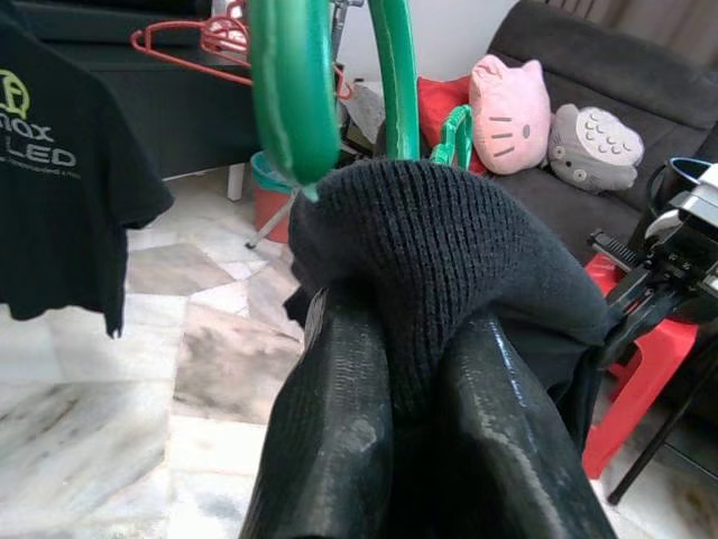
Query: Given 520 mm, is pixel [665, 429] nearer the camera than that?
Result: no
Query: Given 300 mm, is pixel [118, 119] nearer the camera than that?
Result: no
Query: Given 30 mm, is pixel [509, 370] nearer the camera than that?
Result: no
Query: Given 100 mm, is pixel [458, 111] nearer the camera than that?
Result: no
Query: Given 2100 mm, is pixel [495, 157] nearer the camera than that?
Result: yes
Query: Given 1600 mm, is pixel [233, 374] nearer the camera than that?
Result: yes
